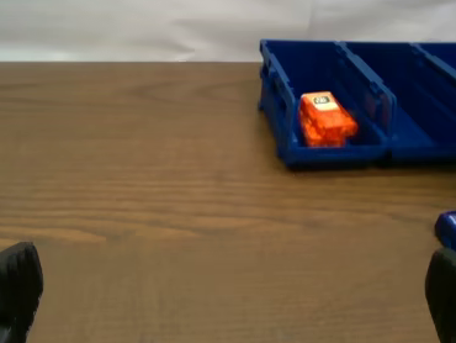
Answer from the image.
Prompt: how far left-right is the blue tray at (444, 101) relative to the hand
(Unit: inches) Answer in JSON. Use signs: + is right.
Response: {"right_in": 8.6}

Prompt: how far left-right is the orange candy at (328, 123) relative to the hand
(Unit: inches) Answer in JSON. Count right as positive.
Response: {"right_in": 3.3}

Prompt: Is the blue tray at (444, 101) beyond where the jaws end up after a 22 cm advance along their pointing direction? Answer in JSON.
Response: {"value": true}

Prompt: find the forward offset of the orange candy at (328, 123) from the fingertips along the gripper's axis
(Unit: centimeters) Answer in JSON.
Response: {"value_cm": 29.0}

